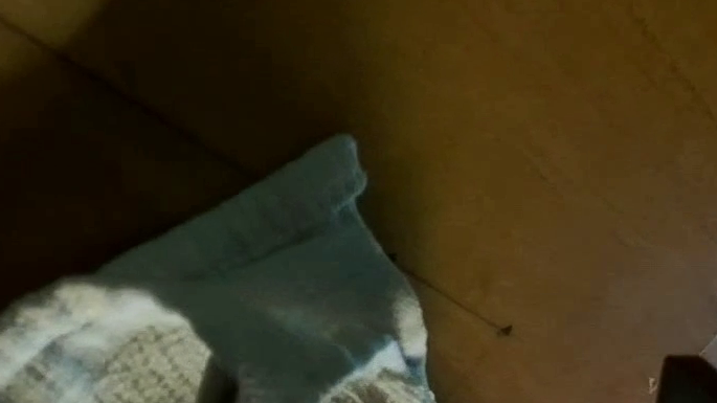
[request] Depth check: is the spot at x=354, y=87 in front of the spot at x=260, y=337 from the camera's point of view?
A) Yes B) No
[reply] B
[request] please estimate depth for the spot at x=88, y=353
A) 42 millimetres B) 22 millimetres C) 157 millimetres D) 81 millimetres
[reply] C
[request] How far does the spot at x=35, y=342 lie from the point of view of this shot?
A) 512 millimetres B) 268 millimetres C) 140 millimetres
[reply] C
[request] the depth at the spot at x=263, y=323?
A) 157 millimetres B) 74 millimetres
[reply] A
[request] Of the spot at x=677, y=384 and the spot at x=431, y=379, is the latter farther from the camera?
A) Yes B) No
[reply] A
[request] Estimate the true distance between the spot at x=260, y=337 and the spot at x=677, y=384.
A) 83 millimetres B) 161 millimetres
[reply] A
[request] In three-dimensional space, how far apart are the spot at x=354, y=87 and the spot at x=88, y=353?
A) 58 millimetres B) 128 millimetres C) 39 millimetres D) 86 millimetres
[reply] D
